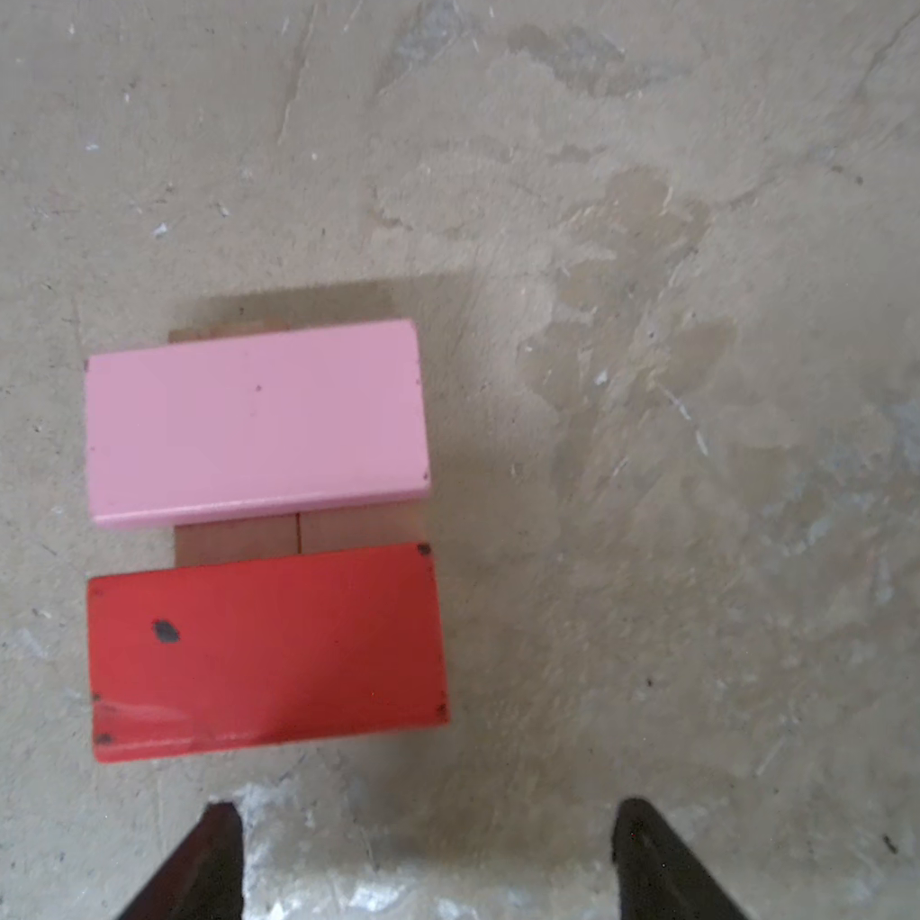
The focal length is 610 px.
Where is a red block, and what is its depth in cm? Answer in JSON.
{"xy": [292, 647], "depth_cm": 10.2}
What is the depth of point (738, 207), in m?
0.142
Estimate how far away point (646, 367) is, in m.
0.137
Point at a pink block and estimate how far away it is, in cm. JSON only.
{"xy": [243, 426], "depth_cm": 10.6}
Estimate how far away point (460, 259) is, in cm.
14.1
